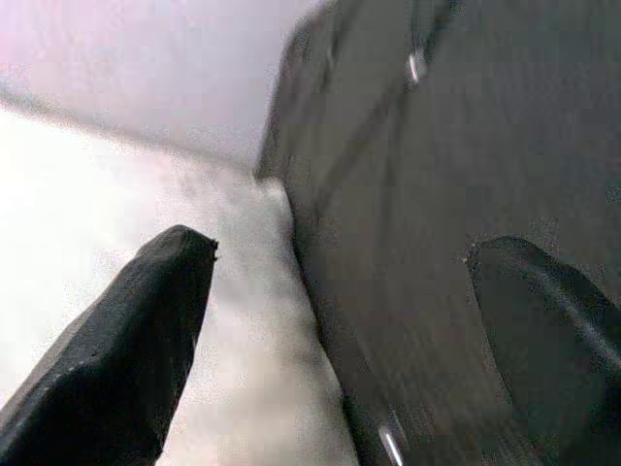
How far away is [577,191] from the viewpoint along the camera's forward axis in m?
0.128

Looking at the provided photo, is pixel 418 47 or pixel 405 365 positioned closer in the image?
pixel 405 365

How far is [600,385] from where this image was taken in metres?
0.061

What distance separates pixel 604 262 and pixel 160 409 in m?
0.121

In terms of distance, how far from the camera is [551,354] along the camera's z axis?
0.072m

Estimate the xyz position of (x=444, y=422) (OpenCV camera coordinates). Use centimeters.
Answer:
(5.5, 7.9, 16.4)

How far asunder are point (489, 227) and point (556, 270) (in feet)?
0.301

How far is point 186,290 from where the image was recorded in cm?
8.2

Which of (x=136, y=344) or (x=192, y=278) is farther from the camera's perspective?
(x=192, y=278)

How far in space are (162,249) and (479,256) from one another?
0.074 meters

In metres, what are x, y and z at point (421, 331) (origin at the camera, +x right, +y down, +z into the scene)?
(0.054, 0.049, 0.194)

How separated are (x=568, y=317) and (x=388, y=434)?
0.158 metres

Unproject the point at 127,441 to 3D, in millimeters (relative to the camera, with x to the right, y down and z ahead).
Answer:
(-30, 34, 64)

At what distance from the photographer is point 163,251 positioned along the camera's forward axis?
81 millimetres

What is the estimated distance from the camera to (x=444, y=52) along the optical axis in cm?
23.1

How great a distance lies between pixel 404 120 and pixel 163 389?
23.2 centimetres

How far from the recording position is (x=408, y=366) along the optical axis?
197 mm

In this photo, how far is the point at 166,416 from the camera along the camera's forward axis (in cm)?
7.6

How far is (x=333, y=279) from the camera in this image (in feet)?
1.033

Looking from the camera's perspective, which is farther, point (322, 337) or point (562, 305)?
point (322, 337)

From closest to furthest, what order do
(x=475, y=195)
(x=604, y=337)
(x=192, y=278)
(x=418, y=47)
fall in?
(x=604, y=337) < (x=192, y=278) < (x=475, y=195) < (x=418, y=47)

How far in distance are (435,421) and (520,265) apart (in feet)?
0.381

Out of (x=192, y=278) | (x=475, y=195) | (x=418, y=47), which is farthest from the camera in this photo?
(x=418, y=47)
